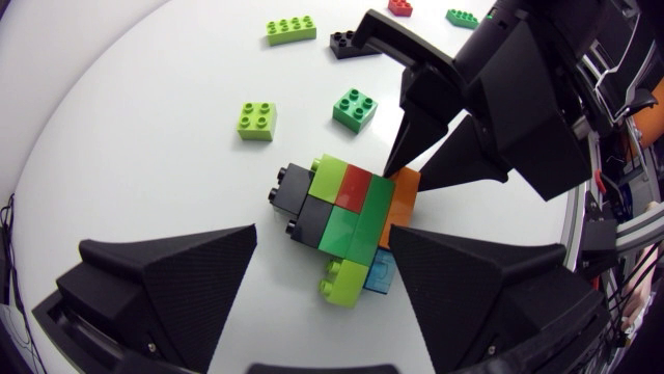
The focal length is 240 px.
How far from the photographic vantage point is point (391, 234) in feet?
0.36

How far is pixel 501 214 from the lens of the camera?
0.632ft

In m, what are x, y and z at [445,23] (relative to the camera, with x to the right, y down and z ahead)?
(0.225, -0.263, 0.322)

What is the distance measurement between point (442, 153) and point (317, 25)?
0.25 metres

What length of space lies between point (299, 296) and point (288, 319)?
2.2 centimetres

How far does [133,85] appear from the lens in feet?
0.84

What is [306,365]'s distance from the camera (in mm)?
143

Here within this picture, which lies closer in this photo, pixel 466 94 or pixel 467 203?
pixel 466 94

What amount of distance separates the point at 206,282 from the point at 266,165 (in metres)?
0.15

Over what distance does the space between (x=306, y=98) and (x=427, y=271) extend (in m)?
0.21

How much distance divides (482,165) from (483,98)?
0.146 feet

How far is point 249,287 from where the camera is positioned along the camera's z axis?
0.551ft

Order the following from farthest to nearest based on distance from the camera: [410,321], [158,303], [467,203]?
1. [467,203]
2. [410,321]
3. [158,303]

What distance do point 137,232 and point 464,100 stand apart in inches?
11.25

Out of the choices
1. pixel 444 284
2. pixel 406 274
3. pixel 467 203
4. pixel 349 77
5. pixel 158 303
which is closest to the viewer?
pixel 158 303

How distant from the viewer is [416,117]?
0.368 feet

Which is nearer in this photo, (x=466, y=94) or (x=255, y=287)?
(x=466, y=94)

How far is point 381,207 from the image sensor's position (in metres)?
0.16

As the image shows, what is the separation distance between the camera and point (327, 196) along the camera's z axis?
155 millimetres

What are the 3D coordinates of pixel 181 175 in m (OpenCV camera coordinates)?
(-0.138, 0.006, 0.203)

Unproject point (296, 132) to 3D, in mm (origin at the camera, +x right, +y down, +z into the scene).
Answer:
(-24, -35, 223)

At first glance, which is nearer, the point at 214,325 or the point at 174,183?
the point at 214,325

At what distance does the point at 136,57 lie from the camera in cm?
28.3
